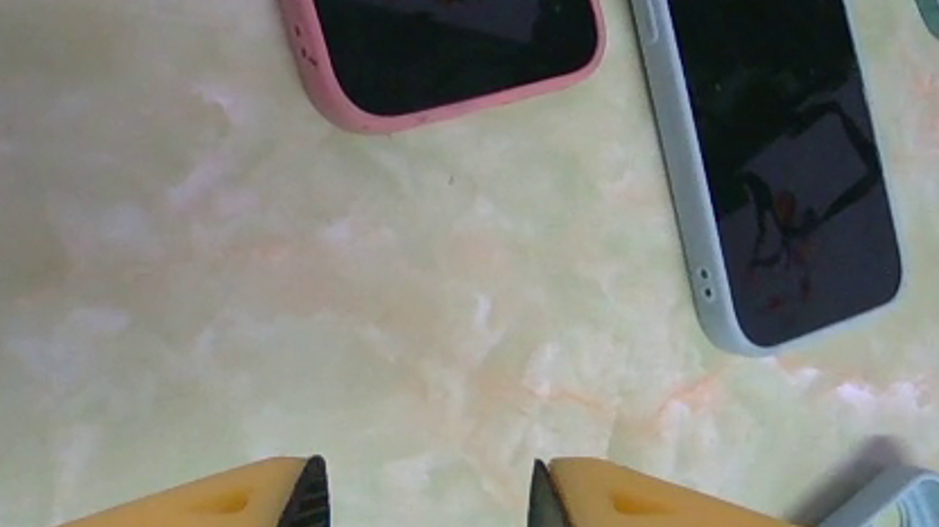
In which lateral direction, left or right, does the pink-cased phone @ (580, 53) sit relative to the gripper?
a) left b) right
b

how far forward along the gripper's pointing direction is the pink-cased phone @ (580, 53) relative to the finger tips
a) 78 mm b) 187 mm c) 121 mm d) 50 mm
c

